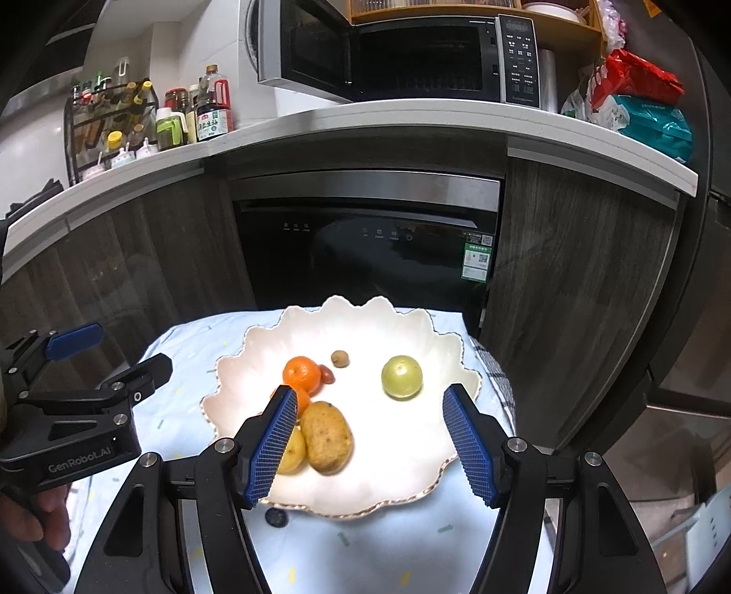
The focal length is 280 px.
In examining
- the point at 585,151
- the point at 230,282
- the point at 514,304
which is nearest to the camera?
the point at 585,151

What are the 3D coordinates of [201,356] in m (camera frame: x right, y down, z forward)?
(-0.269, 0.067, 0.389)

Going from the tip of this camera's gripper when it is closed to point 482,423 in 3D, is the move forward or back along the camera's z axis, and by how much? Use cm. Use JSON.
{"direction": "back", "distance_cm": 4.3}

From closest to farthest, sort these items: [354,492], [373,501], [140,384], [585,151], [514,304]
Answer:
[140,384] < [373,501] < [354,492] < [585,151] < [514,304]

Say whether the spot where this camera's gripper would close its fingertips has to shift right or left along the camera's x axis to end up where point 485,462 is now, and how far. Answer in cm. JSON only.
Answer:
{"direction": "right", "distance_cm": 3.3}

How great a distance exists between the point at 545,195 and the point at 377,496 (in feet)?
1.420

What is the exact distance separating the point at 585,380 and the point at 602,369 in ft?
0.154

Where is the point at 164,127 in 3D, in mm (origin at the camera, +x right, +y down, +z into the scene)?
(-596, -545, 510)

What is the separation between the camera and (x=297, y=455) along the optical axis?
22.3 cm

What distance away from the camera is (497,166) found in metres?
0.339

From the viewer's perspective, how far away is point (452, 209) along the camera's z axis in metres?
0.407

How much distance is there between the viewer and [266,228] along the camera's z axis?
59.3 centimetres

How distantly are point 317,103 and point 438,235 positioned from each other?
1.753 feet

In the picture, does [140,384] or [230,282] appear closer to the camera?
[140,384]

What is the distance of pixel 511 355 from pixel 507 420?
0.267 metres

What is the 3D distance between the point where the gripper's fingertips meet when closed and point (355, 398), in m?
0.203

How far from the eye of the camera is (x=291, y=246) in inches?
23.36

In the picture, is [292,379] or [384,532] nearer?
[384,532]

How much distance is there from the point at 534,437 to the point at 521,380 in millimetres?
230

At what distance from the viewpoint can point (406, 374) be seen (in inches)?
11.70

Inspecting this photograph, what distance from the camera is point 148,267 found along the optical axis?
0.466 metres

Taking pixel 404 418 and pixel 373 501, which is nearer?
pixel 373 501

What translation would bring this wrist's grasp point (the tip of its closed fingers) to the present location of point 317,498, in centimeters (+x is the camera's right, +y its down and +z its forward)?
(-4.8, 12.8, 8.2)

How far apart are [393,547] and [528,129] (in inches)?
19.24

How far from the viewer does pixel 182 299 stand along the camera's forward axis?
57.4cm

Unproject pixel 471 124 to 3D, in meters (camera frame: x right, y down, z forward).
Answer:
(0.137, -0.256, 0.297)

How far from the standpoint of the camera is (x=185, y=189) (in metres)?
0.497
